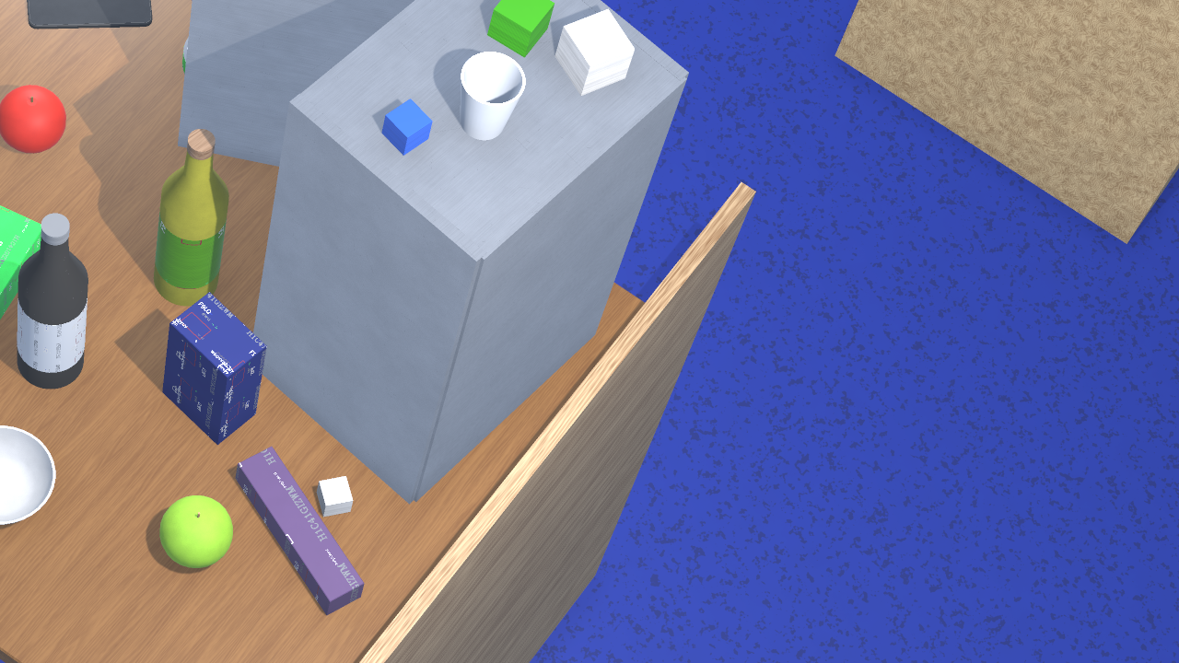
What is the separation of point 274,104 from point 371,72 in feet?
1.577

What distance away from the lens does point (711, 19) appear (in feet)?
15.516

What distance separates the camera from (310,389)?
11.152 ft

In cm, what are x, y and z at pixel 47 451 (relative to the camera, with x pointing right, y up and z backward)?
(-60.8, -13.5, -333.1)

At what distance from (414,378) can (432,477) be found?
23.0 cm

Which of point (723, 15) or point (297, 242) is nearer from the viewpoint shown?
point (297, 242)

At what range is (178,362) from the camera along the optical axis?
131.54 inches

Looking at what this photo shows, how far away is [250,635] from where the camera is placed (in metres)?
3.302

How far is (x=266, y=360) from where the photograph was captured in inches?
135.11

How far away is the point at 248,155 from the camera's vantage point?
11.783 feet

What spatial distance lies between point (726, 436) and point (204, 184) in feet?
4.168

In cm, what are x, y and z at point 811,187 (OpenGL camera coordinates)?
(34.3, 22.3, -460.4)

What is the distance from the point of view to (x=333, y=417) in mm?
3406

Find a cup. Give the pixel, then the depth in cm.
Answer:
(489, 93), 302.2 cm

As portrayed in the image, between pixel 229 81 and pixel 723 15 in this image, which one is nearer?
pixel 229 81

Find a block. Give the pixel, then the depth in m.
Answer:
(594,52), 3.028 m

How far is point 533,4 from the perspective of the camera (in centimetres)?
305.4

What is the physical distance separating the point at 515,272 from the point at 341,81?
0.266 meters

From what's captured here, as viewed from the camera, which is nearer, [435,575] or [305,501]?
[435,575]
